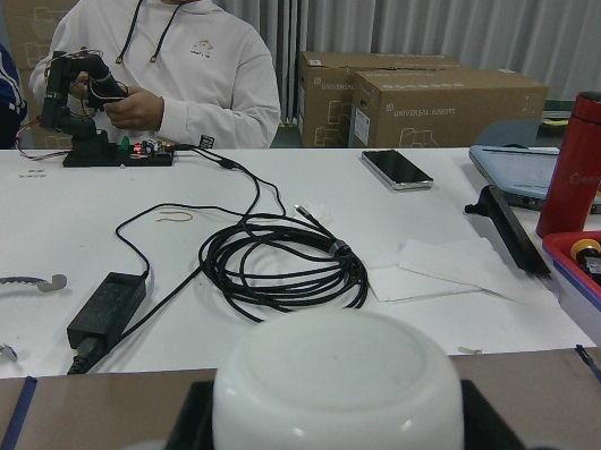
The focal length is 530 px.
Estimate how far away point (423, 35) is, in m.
3.223
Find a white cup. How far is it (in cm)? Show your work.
Location: (332, 399)
Edges: (214, 398), (460, 398)
Span in the image = 460 - 214 = 246 px
True span ≈ 5.5 cm
Distance from the camera = focal length · true span / span in the image = 530 · 5.5 / 246 = 11.8 cm
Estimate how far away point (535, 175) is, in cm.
93.7
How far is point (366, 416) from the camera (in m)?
0.104
